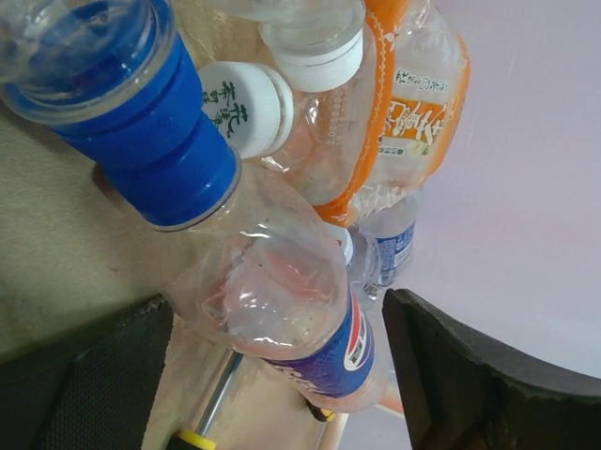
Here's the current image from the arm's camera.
the spot at pixel (464, 150) distance from lens: 321 millimeters.
line length the spot at pixel (485, 94) to the spot at pixel (378, 94): 157 millimeters.
greater camera distance (the spot at pixel (485, 94), the spot at pixel (287, 397)): The spot at pixel (287, 397).
